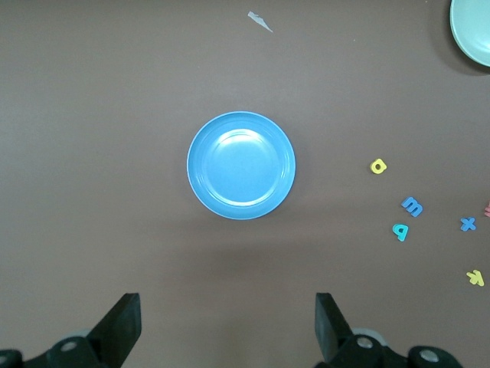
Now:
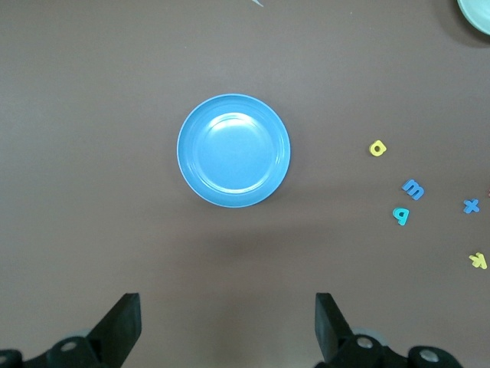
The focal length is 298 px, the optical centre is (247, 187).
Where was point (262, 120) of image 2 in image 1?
[269, 137]
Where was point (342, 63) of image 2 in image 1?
[346, 85]
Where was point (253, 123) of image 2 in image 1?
[260, 139]
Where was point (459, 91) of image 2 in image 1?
[455, 115]
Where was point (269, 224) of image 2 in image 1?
[272, 236]
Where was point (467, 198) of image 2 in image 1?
[464, 217]
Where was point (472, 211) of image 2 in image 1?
[469, 229]
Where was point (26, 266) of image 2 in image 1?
[33, 272]
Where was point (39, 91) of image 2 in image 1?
[58, 103]
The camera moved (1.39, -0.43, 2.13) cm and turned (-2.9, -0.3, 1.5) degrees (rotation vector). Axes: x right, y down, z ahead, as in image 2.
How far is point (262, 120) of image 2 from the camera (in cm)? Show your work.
In image 1: (269, 137)
Lens distortion: small
Without the rotation = (269, 137) rotated by (2.9, 0.3, -1.5) degrees = (269, 121)
Shift in x = 269 - 262 = 7 px, too small to triangulate
Depth by eye ≈ 52.1 cm
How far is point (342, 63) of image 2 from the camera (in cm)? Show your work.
In image 1: (346, 85)
Lens distortion: small
Without the rotation = (346, 85) rotated by (2.9, 0.3, -1.5) degrees = (347, 65)
Shift in x = 347 - 342 = 5 px, too small to triangulate
Depth by eye ≈ 50.7 cm
